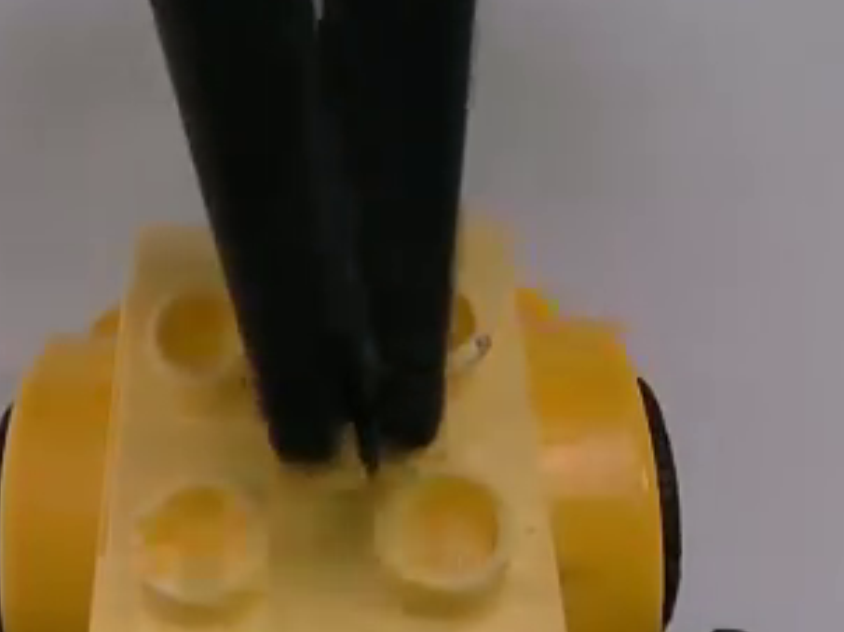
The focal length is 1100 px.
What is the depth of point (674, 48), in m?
0.17
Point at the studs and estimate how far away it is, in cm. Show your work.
Location: (445, 529)
Edge pixels: (441, 471), (441, 611)
Size in pixels = 611 - 471 = 140 px
Actual size ≈ 1.0 cm
Distance = focal length * actual size / size in pixels = 1100 * 1.0 / 140 = 7.9 cm
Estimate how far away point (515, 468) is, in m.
0.08
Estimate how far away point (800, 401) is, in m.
0.13
